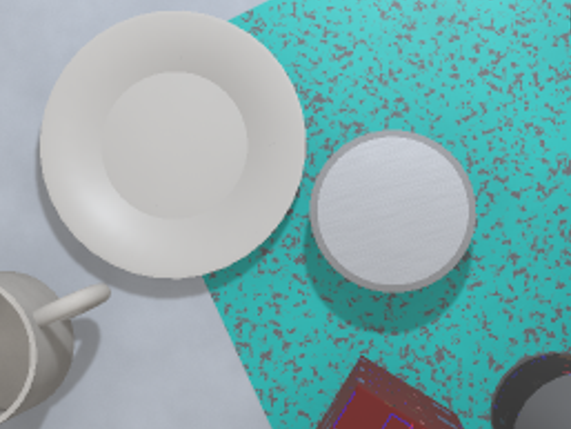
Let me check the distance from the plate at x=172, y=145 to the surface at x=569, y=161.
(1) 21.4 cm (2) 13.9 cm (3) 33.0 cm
1
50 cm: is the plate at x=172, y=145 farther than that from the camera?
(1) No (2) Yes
2
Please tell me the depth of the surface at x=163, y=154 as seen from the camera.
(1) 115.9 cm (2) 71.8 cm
2
